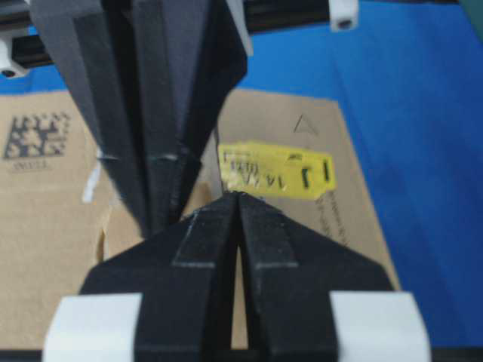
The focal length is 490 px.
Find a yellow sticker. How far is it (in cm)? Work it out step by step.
Pixel: (275, 173)
Endpoints: (220, 166), (335, 174)
Size in pixels = sqrt((335 - 220)^2 + (174 - 166)^2) = 115 px
Physical size ≈ 6.1 cm
Depth = focal length * physical size / size in pixels = 490 * 6.1 / 115 = 26.0 cm
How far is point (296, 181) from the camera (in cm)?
25.0
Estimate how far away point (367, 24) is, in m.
0.538
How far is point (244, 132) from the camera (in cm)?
26.4
